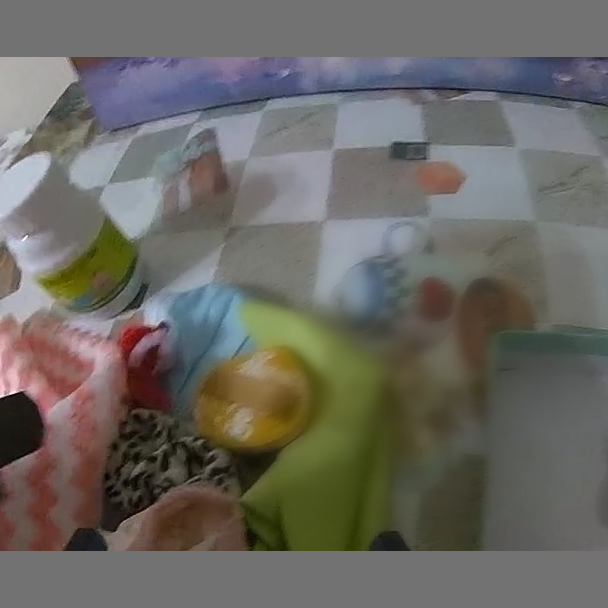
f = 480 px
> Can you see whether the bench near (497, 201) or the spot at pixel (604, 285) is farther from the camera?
The more distant is the bench near (497, 201).
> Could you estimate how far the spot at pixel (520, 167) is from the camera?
11.1 inches.
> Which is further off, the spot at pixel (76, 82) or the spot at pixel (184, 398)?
The spot at pixel (76, 82), I'd say.
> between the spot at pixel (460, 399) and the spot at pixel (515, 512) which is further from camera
The spot at pixel (460, 399), it's more distant.
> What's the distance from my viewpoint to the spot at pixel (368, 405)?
The camera is 7.7 inches from the spot at pixel (368, 405).
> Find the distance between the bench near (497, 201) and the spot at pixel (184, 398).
8.3 inches or so.
